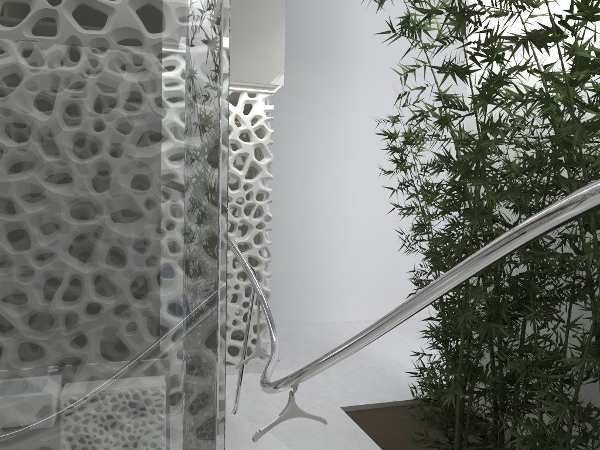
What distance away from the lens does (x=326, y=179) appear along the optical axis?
8.38 metres

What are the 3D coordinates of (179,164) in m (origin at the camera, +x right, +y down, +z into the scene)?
(-0.22, -0.11, 0.95)

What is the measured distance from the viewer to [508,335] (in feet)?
10.1

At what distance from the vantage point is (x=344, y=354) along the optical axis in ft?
7.25

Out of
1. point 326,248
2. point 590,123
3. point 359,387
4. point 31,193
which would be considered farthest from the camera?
point 326,248

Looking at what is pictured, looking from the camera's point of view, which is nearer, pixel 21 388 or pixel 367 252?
pixel 21 388

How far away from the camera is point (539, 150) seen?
2.57 meters

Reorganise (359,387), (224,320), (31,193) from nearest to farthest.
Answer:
(31,193) → (224,320) → (359,387)

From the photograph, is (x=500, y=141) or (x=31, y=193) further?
(x=500, y=141)

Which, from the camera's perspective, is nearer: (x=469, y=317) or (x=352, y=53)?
(x=469, y=317)

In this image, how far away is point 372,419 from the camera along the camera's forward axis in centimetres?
470

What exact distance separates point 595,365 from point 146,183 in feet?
8.82

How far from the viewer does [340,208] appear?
8471 mm

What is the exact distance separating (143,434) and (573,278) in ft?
9.77

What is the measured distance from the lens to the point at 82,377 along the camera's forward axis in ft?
2.98

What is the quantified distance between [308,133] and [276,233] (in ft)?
5.45

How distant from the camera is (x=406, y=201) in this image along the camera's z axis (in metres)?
8.82

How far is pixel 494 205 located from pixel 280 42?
279 centimetres

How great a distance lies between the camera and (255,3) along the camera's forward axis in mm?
5257

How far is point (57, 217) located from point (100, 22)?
1.13ft

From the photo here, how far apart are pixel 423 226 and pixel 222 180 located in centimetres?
346

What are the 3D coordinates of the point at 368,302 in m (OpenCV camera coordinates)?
(1.14, 1.30, 8.68)

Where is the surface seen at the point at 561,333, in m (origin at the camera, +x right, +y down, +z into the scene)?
(1.99, 0.83, 3.96)
